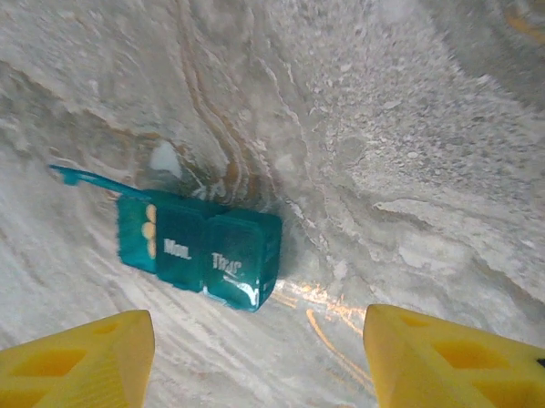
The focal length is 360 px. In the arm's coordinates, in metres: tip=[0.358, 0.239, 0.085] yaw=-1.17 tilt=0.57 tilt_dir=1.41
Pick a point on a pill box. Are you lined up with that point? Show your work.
Pill box: pixel (203, 249)
Going straight down, the gripper lands at: (334, 248)
Offset right in the image ~ -0.052 m
Offset up in the image ~ -0.001 m
Image right, in the arm's axes = (cos(yaw), sin(yaw)) = (cos(-1.17), sin(-1.17)) = (0.390, -0.921)
Image up, in the arm's axes = (-sin(yaw), cos(yaw)) = (0.921, 0.390)
Move = offset right * image right + offset up * image up = -0.052 * (0.390, -0.921) + (-0.001) * (0.921, 0.390) = (-0.021, 0.048) m
New position = tip + move = (0.358, 0.239) + (-0.021, 0.048) = (0.337, 0.287) m
Distance to move = sqrt((-0.021)**2 + 0.048**2) = 0.052 m
Lined up (within 0.02 m)? 0.052 >= 0.02, so no
